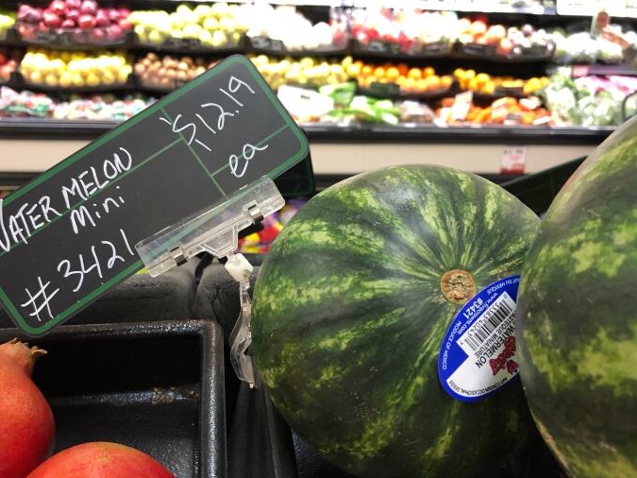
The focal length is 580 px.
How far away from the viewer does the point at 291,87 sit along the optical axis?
303 centimetres

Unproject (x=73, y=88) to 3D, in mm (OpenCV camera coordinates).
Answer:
(-1306, -801, 3076)

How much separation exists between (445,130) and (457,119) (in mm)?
370

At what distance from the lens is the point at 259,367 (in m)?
0.62

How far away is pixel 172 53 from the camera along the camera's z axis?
3.28m

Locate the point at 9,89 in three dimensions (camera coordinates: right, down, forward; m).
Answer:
(-1.59, -0.77, 2.98)

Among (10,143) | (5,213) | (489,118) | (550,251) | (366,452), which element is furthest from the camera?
(489,118)

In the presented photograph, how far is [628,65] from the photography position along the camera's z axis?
138 inches

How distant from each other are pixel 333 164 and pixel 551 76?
158cm

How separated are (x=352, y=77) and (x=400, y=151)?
702 millimetres

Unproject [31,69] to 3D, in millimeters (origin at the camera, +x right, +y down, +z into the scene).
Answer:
(-1478, -873, 2972)

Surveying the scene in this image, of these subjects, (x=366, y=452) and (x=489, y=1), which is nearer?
(x=366, y=452)

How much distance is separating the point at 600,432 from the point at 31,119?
9.33 ft

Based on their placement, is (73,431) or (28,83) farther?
(28,83)

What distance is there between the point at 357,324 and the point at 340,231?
0.10m

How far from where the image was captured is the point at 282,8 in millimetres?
3130

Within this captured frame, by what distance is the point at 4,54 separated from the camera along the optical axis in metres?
3.15

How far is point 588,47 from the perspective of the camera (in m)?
3.41

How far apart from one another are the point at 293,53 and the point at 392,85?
0.57 metres

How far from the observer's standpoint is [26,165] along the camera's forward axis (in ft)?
8.65

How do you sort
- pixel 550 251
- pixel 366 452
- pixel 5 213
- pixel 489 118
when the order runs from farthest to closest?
pixel 489 118
pixel 5 213
pixel 366 452
pixel 550 251

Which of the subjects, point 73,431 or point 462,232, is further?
point 73,431

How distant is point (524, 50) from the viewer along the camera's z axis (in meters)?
3.23
